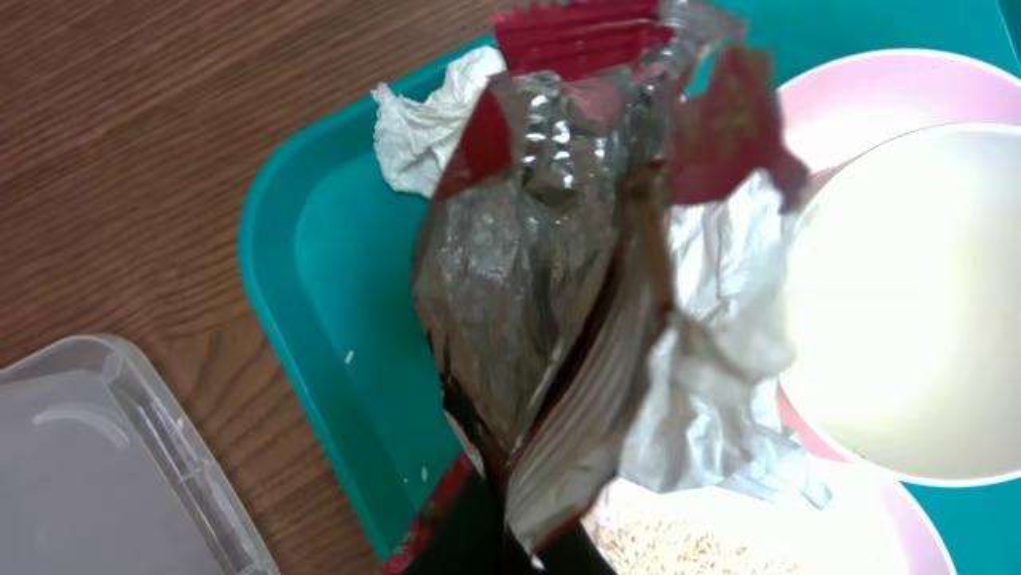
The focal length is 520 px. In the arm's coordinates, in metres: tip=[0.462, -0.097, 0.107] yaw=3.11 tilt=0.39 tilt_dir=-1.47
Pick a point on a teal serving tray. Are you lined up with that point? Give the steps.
Teal serving tray: pixel (327, 222)
Going straight down, the gripper lands at: (525, 355)
Error right in the picture ≈ -0.078 m
Error up in the picture ≈ 0.051 m
Picture right, in the arm's axes = (cos(yaw), sin(yaw)) = (cos(3.11), sin(3.11)) = (-1.000, 0.032)
Picture up, in the arm's axes = (-sin(yaw), cos(yaw)) = (-0.032, -1.000)
Move = error right × picture right + error up × picture up = -0.078 × (-1.000, 0.032) + 0.051 × (-0.032, -1.000) = (0.076, -0.053) m
Target = tip + move = (0.462, -0.097) + (0.076, -0.053) = (0.538, -0.150) m
Length of the move = √(0.076² + (-0.053)²) = 0.093 m
Lined up (within 0.02 m)? 0.093 ≥ 0.02, so no
